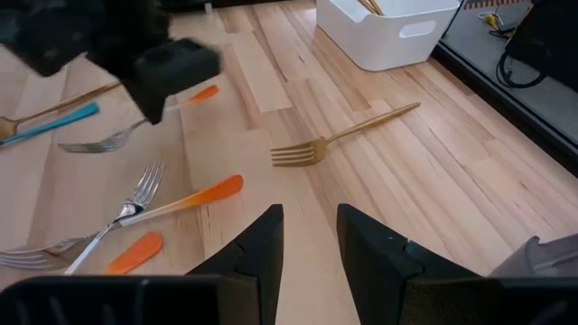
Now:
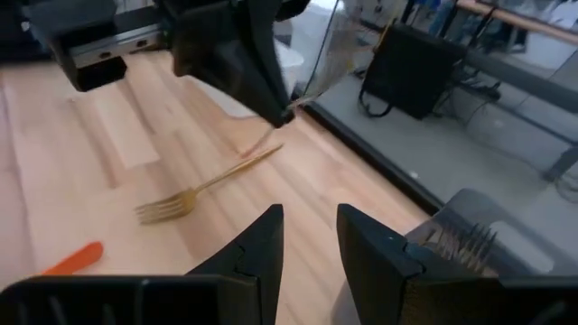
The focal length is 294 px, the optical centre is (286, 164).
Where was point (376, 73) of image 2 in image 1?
[530, 31]
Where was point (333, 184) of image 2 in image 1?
[479, 154]
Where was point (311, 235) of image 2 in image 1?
[447, 206]
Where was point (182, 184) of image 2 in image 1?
[314, 133]
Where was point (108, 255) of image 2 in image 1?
[247, 189]
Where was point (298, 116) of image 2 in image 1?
[439, 74]
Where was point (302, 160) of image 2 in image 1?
[442, 123]
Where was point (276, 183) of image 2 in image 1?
[410, 144]
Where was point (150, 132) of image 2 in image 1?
[283, 79]
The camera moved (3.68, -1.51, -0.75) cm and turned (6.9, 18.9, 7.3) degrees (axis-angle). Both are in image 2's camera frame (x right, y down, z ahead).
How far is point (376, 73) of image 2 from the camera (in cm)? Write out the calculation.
Same point in image 1: (530, 31)
Lens distortion: small
Without the rotation = (530, 31) rotated by (-6.9, -18.9, -7.3) degrees = (379, 72)
Shift in x = 379 − 376 = 3 px, too small to triangulate
Estimated depth ≈ 228.4 cm
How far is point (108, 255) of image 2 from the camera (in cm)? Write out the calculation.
Same point in image 1: (247, 189)
Lens distortion: small
Without the rotation = (247, 189) rotated by (-6.9, -18.9, -7.3) degrees = (145, 242)
Shift in x = 145 − 108 = 37 px
Pixels from centre = 145 − 286 = -141 px
Depth = (focal length × move right − pixels from centre × move ahead) / shift = (294 × 3.68 − (-141) × (-0.75)) / 37 = (1081.92 − 105.75) / 37 = 976.17 / 37 = 26.4 cm
